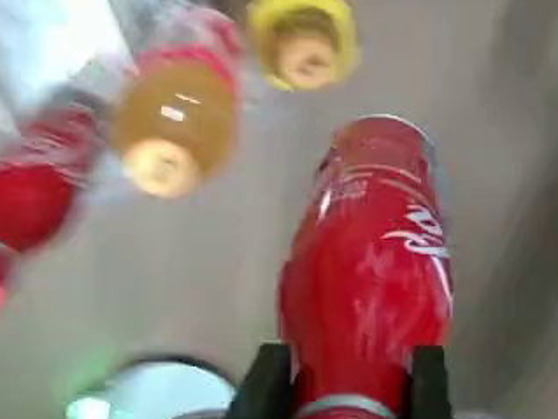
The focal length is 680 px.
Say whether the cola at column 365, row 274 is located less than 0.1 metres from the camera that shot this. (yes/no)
no
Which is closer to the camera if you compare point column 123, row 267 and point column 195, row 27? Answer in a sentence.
The nearer one is point column 195, row 27.
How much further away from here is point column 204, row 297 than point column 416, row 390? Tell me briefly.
About 0.579 metres.
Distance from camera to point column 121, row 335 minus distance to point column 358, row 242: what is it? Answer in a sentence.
It's 0.554 metres farther away.
